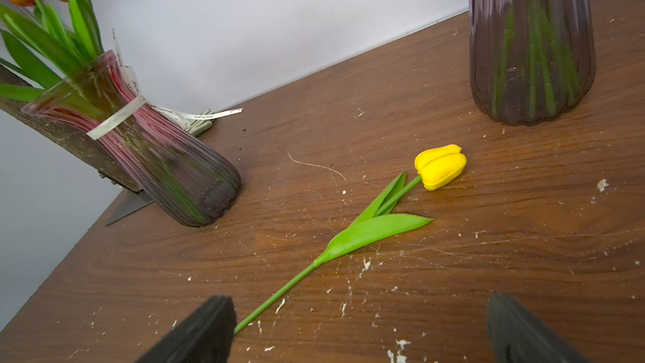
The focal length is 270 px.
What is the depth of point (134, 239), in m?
0.486
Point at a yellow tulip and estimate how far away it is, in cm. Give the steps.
Location: (440, 163)
Endpoints: (420, 175), (463, 154)
Size in the image = √((463 − 420)² + (175 − 154)²) = 48 px
Real size ≈ 4.2 cm
Distance from the camera = focal length × real size ÷ size in the image = 270 × 4.2 ÷ 48 = 23.6 cm
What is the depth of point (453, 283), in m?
0.203
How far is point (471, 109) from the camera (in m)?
0.313
